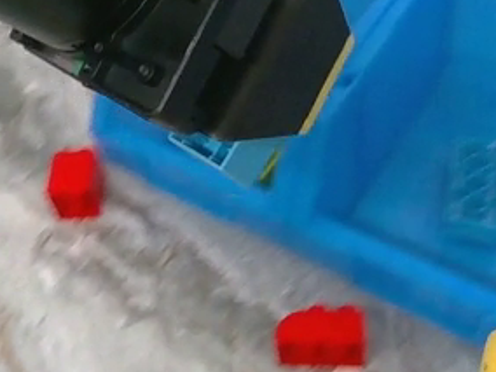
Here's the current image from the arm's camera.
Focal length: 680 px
What depth does the camera see the small red brick at?
=> 14.1 inches
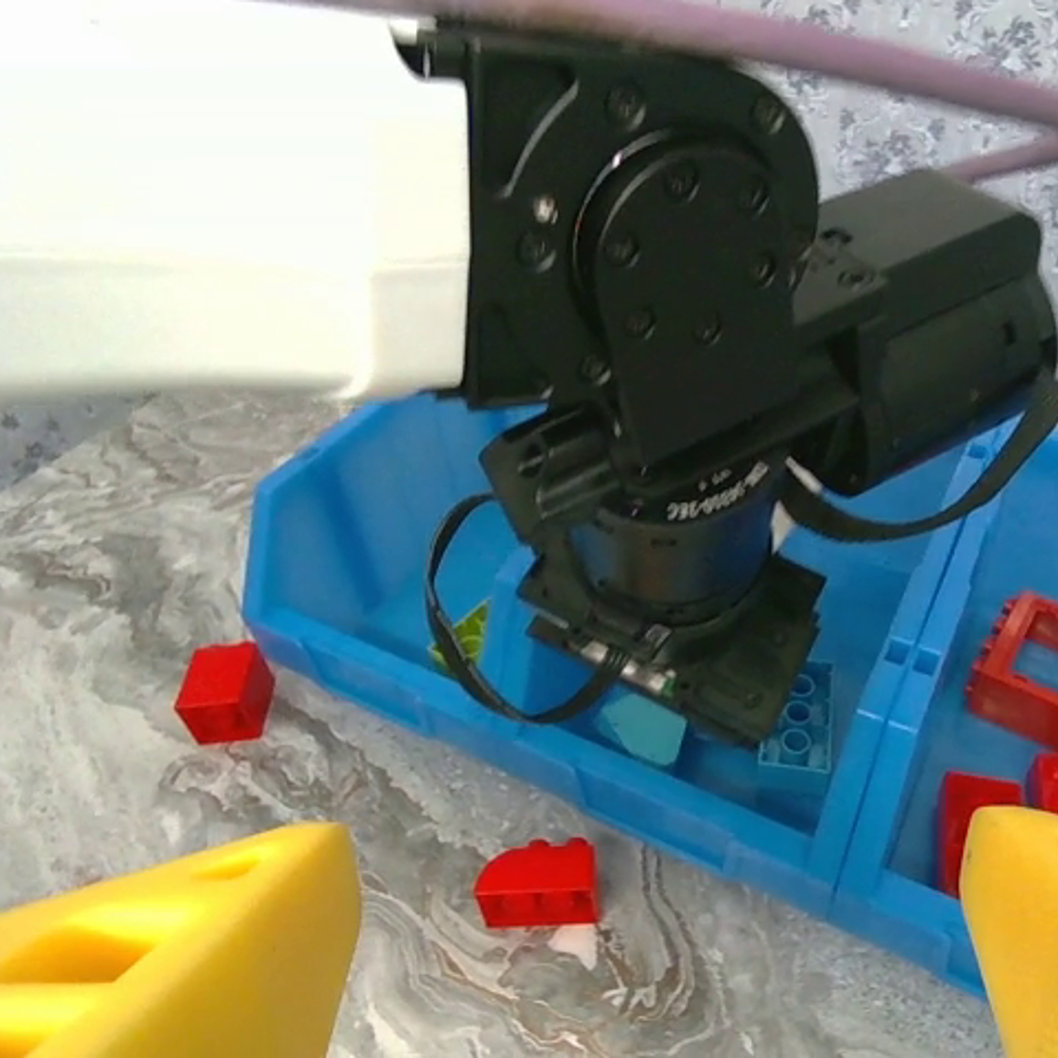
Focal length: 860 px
What depth does the camera see the red lego at?
=> 13.3 inches
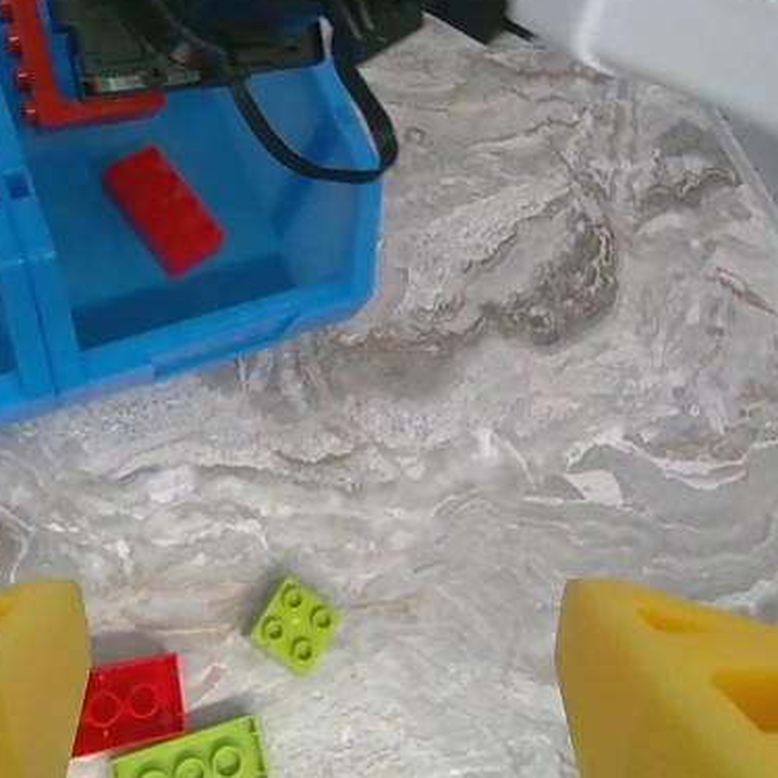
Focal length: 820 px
What depth does the camera see the blue bin at?
=> 14.3 inches
